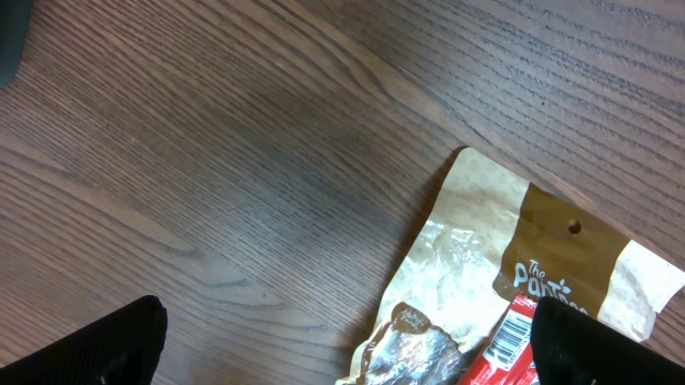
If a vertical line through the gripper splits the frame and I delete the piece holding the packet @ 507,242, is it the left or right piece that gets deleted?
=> Right
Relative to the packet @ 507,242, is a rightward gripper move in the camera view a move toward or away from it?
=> Toward
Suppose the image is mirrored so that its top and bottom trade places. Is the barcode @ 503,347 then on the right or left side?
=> Right
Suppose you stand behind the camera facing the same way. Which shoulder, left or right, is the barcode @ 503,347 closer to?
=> Right
